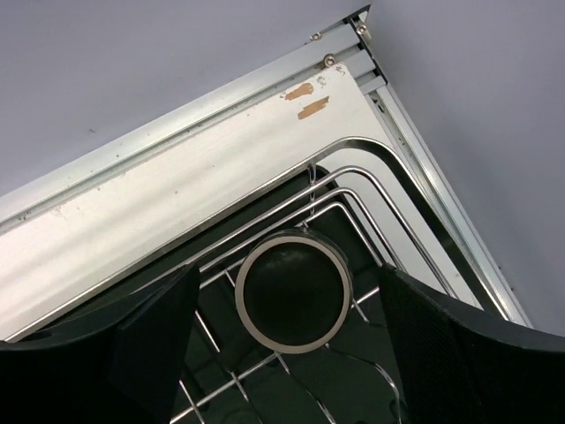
<question>Along the optical axis, what's the offset from point (43, 344) to point (69, 207) (mm)? Tell me briefly.</question>
<answer>It's 220 mm deeper.</answer>
<question>Can you measure the back wall seen at (133, 62) to point (48, 306) (mm)? Tell me briefly.</question>
<answer>Close to 201 mm.</answer>
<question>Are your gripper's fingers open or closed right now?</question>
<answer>Open, fingers apart</answer>
<question>How far is the dark cup seen at (293, 296) from point (69, 207) (mm)? Tell me briefly.</question>
<answer>Just about 232 mm.</answer>
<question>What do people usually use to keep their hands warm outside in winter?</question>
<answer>Gloves or mittens</answer>
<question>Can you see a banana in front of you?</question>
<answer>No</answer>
<question>depth of the back wall seen at (133, 62) relative to the dark cup seen at (293, 296), how much more
(in mm) Tell me briefly.</question>
<answer>Close to 87 mm.</answer>
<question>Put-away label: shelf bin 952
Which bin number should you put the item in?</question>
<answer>It should go in bin 952.</answer>
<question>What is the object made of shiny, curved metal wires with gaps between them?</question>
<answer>It is a metal wire rack.</answer>
